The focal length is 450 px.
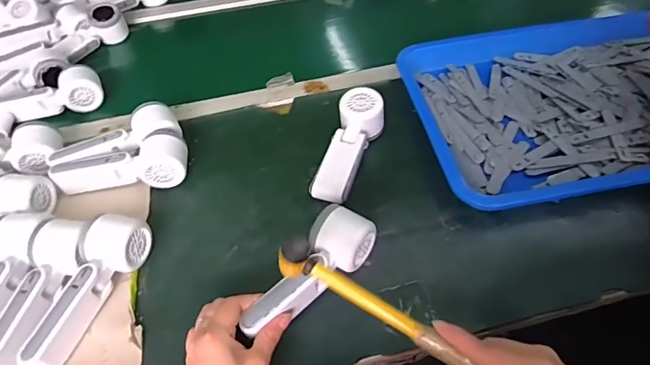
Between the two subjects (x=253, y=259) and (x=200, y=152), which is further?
(x=200, y=152)

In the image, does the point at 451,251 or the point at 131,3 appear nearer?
the point at 451,251

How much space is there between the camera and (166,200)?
0.564 metres

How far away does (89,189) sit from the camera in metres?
0.579

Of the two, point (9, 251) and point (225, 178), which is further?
point (225, 178)

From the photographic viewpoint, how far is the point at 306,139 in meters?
0.628

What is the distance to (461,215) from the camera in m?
0.522

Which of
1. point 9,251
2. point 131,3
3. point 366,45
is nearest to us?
point 9,251

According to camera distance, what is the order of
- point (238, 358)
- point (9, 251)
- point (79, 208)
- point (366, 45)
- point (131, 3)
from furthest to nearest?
point (366, 45)
point (131, 3)
point (79, 208)
point (9, 251)
point (238, 358)

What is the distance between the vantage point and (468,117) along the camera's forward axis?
0.607 metres

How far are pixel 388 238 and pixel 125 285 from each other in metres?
0.295

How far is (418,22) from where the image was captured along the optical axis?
1.134 meters

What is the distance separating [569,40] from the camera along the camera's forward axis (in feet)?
2.321

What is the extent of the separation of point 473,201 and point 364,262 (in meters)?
0.142

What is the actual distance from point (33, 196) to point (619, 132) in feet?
2.375

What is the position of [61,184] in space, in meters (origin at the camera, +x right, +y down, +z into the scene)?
(-0.339, 0.003, 0.573)

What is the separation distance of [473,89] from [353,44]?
2.318 feet

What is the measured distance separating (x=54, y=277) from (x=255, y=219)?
22.0 centimetres

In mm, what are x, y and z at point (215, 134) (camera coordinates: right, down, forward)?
(-159, -70, 646)

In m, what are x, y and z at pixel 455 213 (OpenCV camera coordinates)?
(0.154, 0.036, 0.523)

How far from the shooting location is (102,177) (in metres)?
0.568

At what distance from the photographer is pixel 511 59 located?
701mm

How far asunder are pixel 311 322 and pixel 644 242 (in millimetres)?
360
